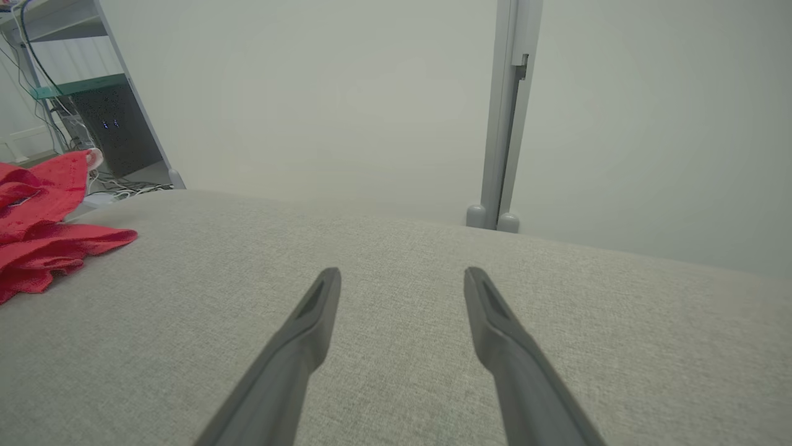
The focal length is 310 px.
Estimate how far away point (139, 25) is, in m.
0.715
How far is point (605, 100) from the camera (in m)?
0.433
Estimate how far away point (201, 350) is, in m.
0.189
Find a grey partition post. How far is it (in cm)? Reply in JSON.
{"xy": [518, 17], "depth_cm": 43.4}
